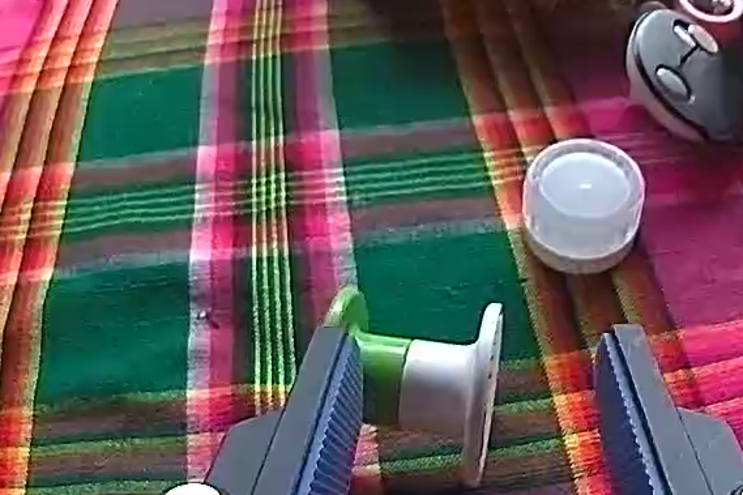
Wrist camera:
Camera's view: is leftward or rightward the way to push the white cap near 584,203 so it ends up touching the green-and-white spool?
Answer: leftward
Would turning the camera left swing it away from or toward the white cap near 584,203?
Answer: away from
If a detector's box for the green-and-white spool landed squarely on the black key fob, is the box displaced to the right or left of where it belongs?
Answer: right
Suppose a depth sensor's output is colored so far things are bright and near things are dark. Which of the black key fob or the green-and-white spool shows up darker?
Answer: the green-and-white spool
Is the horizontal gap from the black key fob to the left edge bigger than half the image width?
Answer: yes
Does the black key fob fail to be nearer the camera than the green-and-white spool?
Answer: yes
